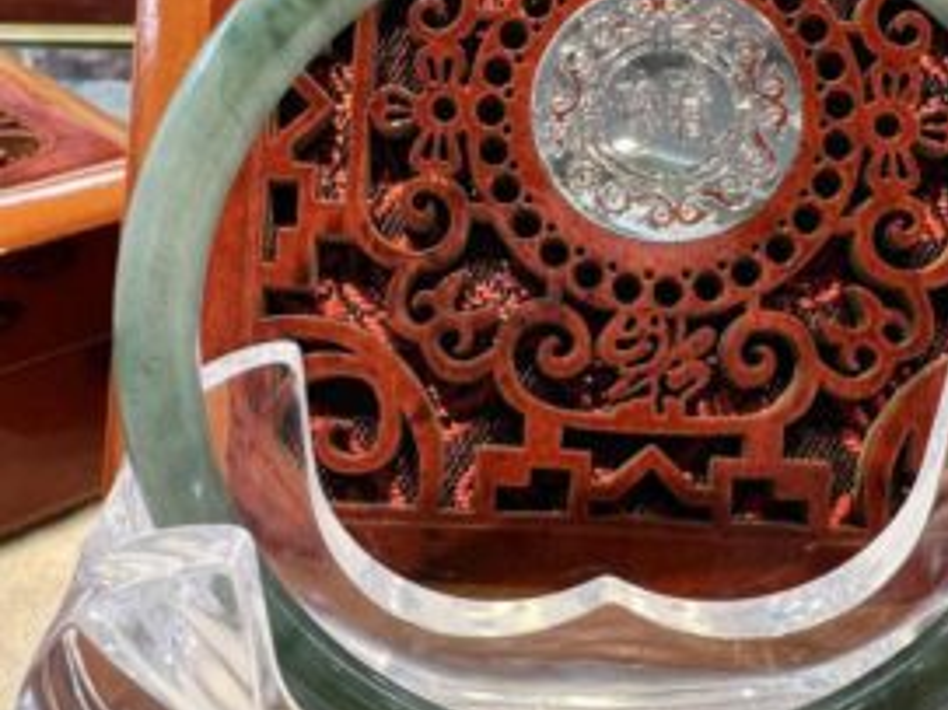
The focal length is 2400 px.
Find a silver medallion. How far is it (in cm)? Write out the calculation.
Position in the image: (666, 110)
Endpoints: (533, 92), (802, 124)
Size in the image = √((802 − 533)² + (124 − 92)²) = 271 px
Physical size ≈ 2.4 cm
Depth = focal length × physical size / size in the image = 2400 × 2.4 / 271 = 21.3 cm
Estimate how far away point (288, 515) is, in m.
0.196
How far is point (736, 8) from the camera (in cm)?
21.5
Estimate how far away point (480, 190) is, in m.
0.218
